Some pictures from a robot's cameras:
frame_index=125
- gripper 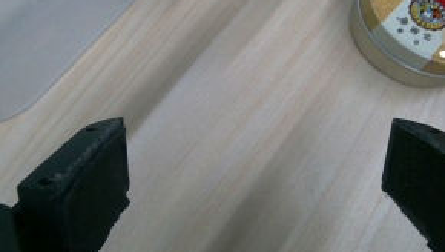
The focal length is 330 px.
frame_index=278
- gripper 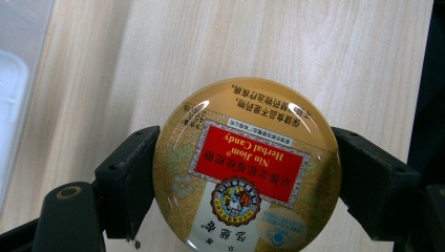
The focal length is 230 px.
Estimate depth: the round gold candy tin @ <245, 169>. 0.080 metres
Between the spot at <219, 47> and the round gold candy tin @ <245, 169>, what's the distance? 0.090 metres
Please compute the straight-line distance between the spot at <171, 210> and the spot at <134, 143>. 0.028 metres
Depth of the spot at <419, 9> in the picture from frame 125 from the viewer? 0.145 metres
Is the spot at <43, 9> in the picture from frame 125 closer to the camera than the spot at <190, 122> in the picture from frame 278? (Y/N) N
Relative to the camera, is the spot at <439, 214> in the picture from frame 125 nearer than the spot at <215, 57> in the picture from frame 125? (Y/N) Y
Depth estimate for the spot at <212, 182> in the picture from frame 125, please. 0.145 metres
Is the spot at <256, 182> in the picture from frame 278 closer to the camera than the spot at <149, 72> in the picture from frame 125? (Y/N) Y
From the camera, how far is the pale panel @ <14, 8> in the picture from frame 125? 0.166 metres
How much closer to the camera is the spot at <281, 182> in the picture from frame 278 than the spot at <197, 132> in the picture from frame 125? 0.071 metres
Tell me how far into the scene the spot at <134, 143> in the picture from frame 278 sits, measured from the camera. 0.081 metres
